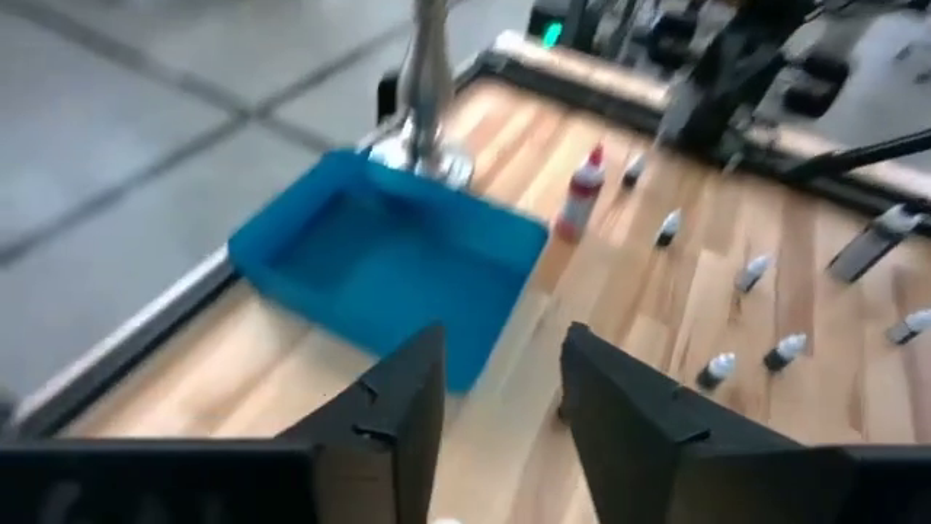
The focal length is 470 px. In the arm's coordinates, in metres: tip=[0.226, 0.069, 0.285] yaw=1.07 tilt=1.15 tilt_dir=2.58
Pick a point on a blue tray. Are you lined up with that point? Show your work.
Blue tray: at (387, 262)
Going straight down, the gripper lands: below the image
Offset right in the image ≈ -0.065 m
Offset up in the image ≈ 0.292 m
Image right, in the arm's axes = (cos(yaw), sin(yaw)) = (cos(1.07), sin(1.07)) = (0.480, 0.877)
Image up, in the arm's axes = (-sin(yaw), cos(yaw)) = (-0.877, 0.480)
Move = offset right · image right + offset up · image up = -0.065 · (0.480, 0.877) + 0.292 · (-0.877, 0.480) = (-0.287, 0.083) m
Goal = tip + move = (0.226, 0.069) + (-0.287, 0.083) = (-0.061, 0.152) m
Length of the move = √((-0.287)² + 0.083²) = 0.299 m
Lined up (within 0.02 m)? 0.299 ≥ 0.02, so no
